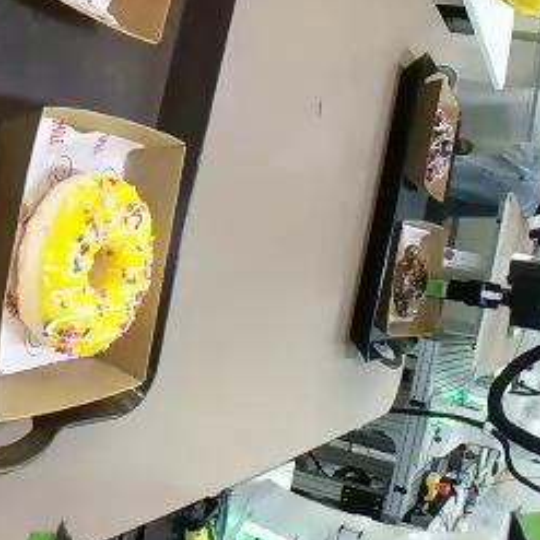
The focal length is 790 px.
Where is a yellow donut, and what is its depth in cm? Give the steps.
Pixel: (88, 237)
Edges: (84, 173), (84, 355)
Size in the image = 355 − 173 = 182 px
Real size ≈ 9.3 cm
Depth = focal length × real size / size in the image = 790 × 9.3 / 182 = 40.4 cm
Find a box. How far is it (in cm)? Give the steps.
Pixel: (73, 381)
Edges: (48, 411), (95, 113)
Size in the image = √((95 − 48)² + (411 − 113)²) = 302 px
Real size ≈ 15.0 cm
Depth = focal length × real size / size in the image = 790 × 15.0 / 302 = 39.2 cm
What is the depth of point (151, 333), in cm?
45.1
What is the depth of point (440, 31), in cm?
106.0
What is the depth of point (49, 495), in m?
0.444
